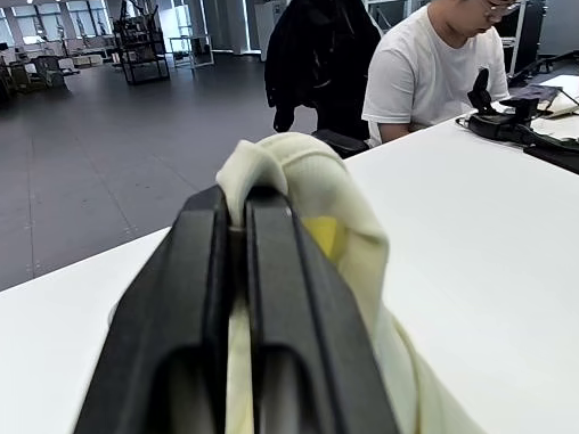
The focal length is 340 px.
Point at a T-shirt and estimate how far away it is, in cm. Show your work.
Pixel: (421, 78)
Edge pixels: (367, 87), (500, 40)
Size in pixels = √((500 - 367)² + (87 - 40)²) = 141 px
Physical size ≈ 40.7 cm
Depth = focal length × physical size / size in pixels = 340 × 40.7 / 141 = 98.1 cm
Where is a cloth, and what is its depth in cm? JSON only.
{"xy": [292, 163], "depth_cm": 9.8}
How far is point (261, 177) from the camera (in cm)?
8.6
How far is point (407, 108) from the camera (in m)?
1.026
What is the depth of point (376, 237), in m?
0.102
